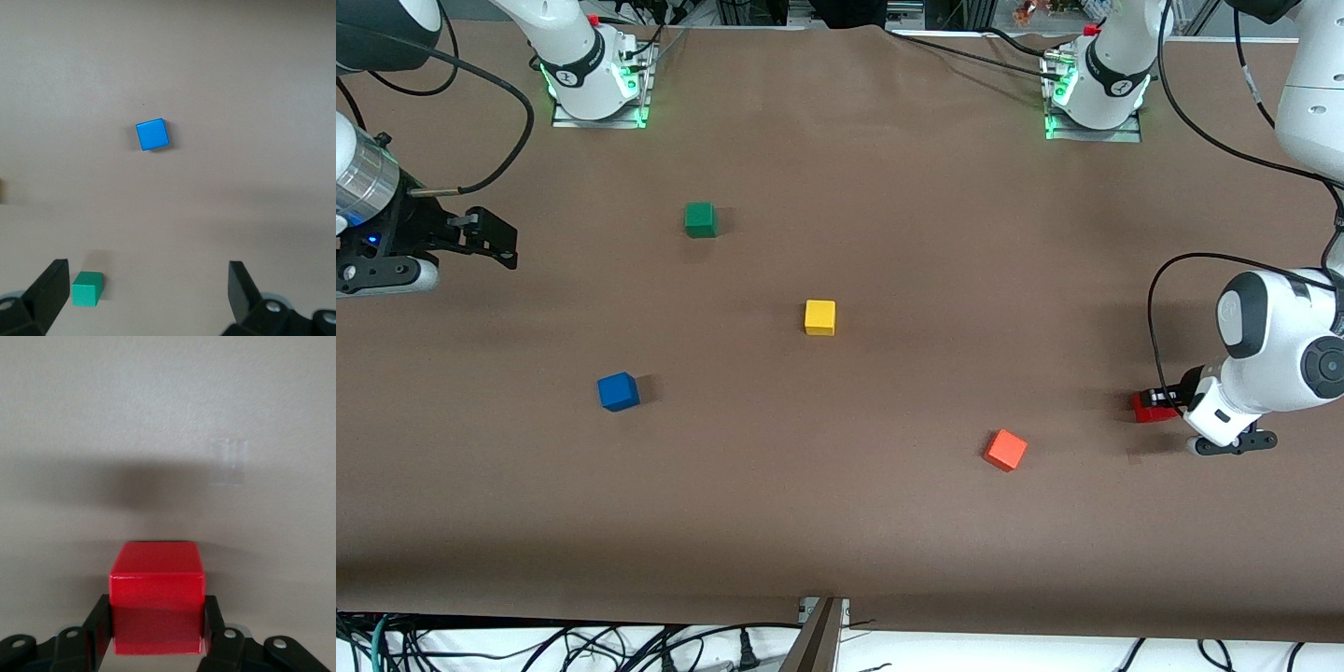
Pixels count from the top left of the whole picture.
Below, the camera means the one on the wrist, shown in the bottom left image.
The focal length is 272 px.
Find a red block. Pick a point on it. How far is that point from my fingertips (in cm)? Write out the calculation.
Where the fingertips would meet: pixel (157, 609), depth: about 16.4 cm
Red block: pixel (157, 581), depth: about 14.3 cm
Forward = object depth - fingertip depth = 14.3 - 16.4 = -2.1 cm
Right of the fingertips: about 0.1 cm
Down from the fingertips: about -2.3 cm
Straight-line distance = sqrt(forward^2 + right^2 + down^2) = sqrt((-2.1)^2 + 0.1^2 + (-2.3)^2) = 3.1 cm
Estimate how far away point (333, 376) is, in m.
0.168
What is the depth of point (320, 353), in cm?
16.5
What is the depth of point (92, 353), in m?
0.160
